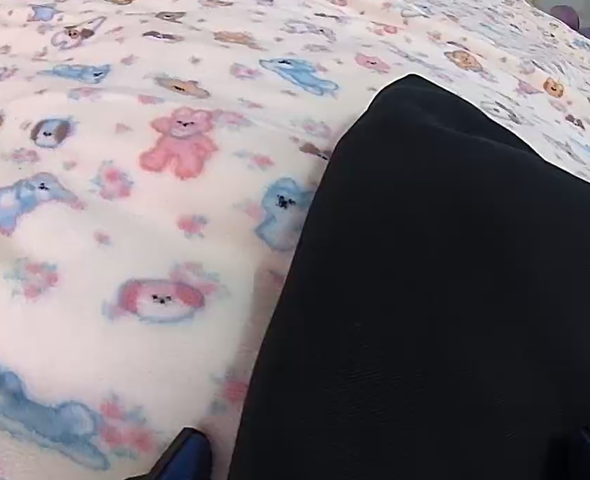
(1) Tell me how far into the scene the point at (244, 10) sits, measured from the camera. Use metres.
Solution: 0.314
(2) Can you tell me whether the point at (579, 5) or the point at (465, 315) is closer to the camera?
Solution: point at (465, 315)
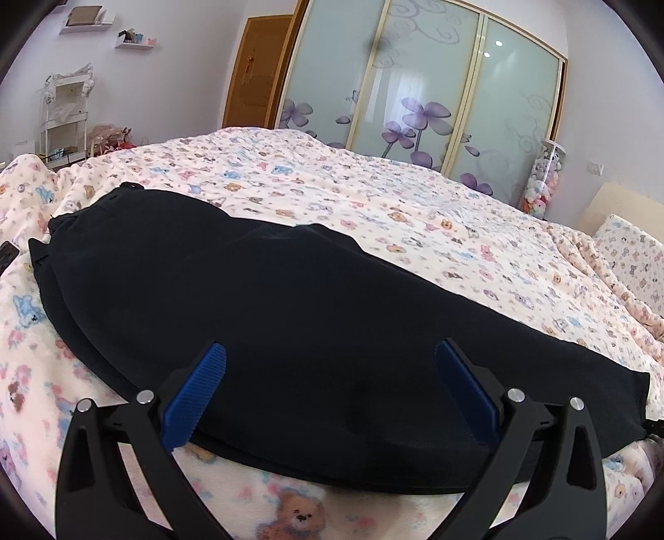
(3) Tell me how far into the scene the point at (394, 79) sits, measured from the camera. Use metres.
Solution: 1.635
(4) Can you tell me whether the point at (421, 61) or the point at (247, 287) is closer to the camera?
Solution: point at (247, 287)
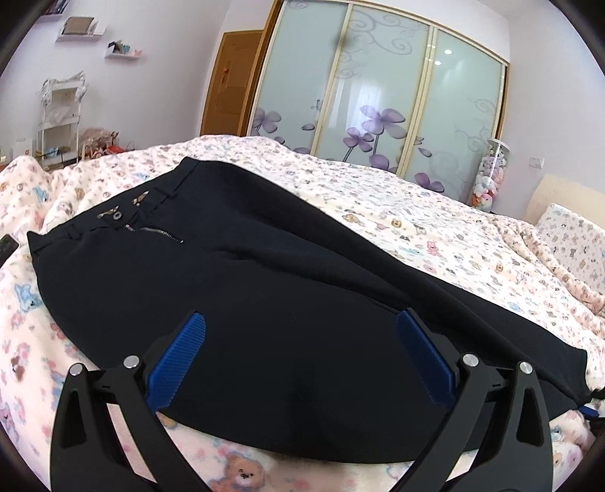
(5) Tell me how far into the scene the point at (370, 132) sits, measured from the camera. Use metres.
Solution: 1.905
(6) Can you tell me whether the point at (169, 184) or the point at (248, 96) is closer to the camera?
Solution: point at (169, 184)
